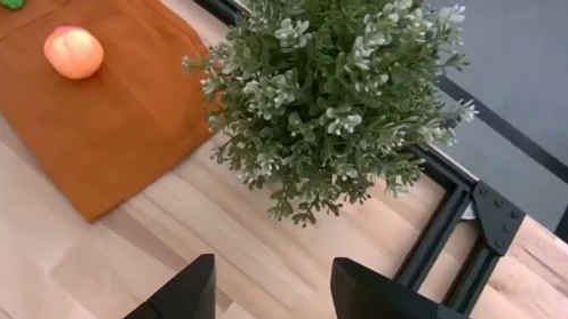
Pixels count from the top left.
**Question:** Suppose someone stood far beyond both objects, looking straight back toward the camera. Which would be nearer to them, the pale reddish apple located at (73,52) or the potted plant located at (335,93)?
A. the pale reddish apple
B. the potted plant
**Answer:** A

**Question:** A box must be placed so both the potted plant located at (335,93) and the pale reddish apple located at (73,52) are to its right in the image. Which one should it sit just beside, the potted plant located at (335,93) or the pale reddish apple located at (73,52)?
A. the potted plant
B. the pale reddish apple
**Answer:** B

**Question:** If the picture were mirrored horizontally, on which side of the potted plant located at (335,93) would the pale reddish apple located at (73,52) show up, left or right?
A. right
B. left
**Answer:** A

**Question:** Would a small pan to the left move the orange cloth located at (118,126) closer to the edge of the picture?
A. yes
B. no
**Answer:** B

